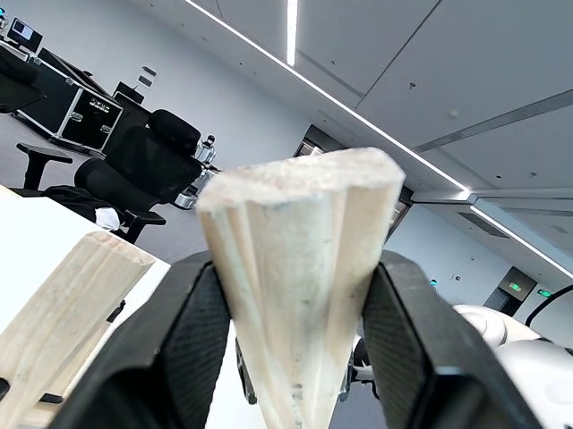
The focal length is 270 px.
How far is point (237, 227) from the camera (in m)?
0.066
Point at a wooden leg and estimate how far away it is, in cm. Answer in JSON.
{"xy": [295, 227], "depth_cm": 6.5}
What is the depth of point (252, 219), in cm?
6.4
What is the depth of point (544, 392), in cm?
18.6
